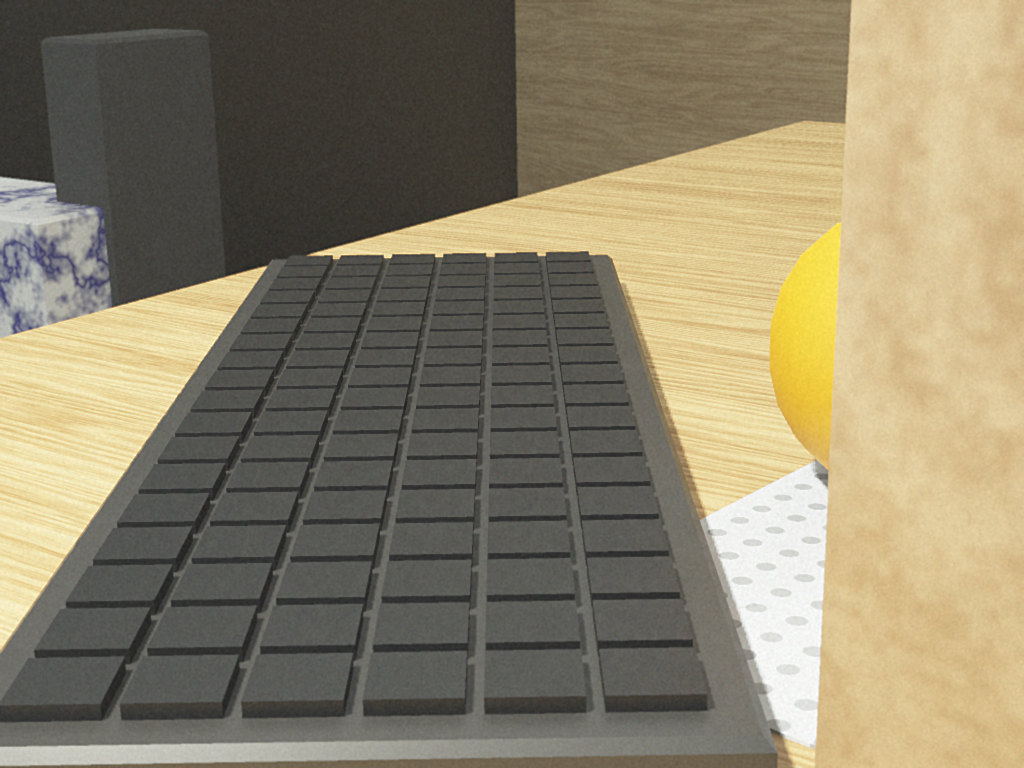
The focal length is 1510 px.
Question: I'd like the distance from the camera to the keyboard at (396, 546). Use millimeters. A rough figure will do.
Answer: 294 millimeters

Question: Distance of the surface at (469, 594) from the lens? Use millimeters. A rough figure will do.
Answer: 272 millimeters

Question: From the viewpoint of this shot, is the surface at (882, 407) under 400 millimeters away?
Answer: yes

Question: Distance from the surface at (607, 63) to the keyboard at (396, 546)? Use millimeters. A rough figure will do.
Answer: 3826 millimeters

